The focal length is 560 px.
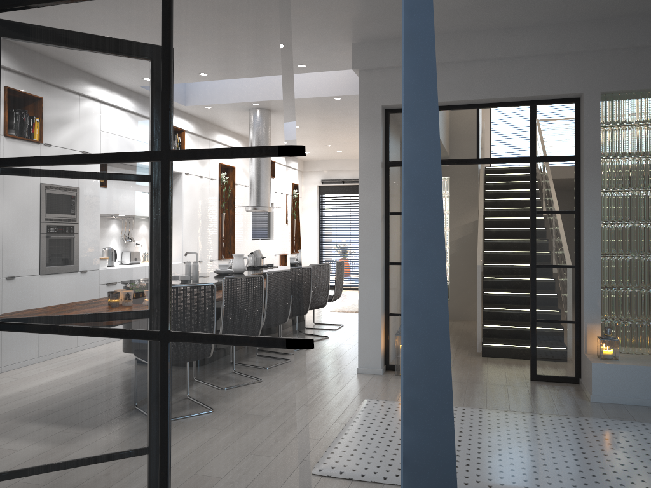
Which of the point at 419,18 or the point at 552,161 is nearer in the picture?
the point at 419,18

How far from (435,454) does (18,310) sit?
1.31 m

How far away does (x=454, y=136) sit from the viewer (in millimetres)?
5659

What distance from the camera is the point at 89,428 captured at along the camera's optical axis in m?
1.67

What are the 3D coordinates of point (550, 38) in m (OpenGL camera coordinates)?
(2.07, 1.76, -5.18)

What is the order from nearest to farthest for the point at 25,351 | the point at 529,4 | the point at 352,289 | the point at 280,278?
1. the point at 280,278
2. the point at 25,351
3. the point at 529,4
4. the point at 352,289

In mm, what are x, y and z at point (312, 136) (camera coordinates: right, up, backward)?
(-258, 1825, -11137)

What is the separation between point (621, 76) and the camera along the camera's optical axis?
5065 millimetres

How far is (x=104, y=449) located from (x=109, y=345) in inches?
12.1

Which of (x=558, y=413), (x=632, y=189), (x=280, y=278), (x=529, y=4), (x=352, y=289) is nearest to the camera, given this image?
(x=280, y=278)

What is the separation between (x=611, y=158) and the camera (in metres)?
5.17

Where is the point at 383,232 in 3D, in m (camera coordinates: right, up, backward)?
(0.60, -0.03, -5.77)

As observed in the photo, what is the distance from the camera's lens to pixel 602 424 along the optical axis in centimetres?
410

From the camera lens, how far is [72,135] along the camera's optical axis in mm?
1698

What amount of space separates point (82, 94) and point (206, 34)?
43cm

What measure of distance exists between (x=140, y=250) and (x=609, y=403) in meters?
4.43

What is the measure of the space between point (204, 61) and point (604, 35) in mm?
4671

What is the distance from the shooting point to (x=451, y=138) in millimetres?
5663

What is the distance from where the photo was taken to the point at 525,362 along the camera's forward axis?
244 inches

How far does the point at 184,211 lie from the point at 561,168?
4.65 meters

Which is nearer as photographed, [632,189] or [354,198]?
[632,189]

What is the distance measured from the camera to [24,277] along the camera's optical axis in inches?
68.5

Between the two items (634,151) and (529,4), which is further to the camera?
(634,151)
